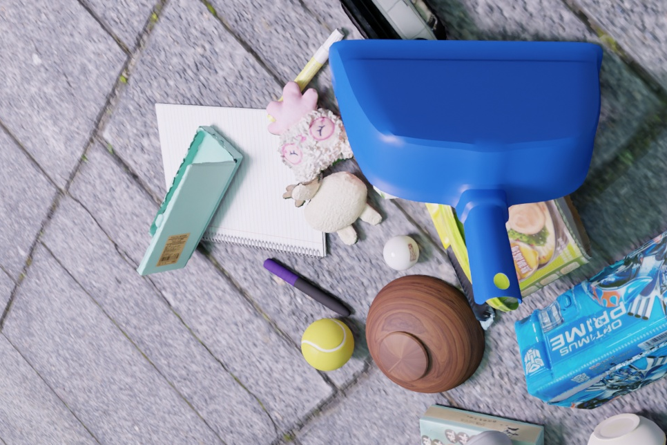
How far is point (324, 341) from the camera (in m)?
0.754
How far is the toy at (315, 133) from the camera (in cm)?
70.2
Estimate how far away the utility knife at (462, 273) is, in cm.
69.1
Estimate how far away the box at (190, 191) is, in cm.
78.3
